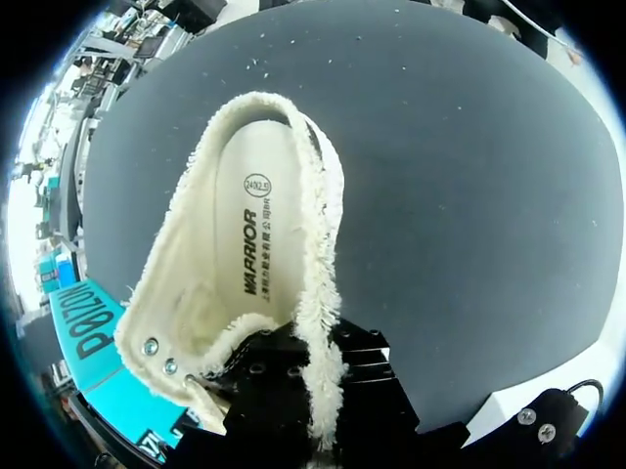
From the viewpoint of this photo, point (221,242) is 116 mm away.
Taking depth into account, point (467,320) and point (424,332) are 35 mm apart.
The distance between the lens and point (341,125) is 114 mm.
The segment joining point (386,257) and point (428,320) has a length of 57 mm.
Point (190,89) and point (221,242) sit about 168 mm from each other.
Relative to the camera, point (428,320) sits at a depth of 122 mm.
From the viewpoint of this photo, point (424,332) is 124 mm away.
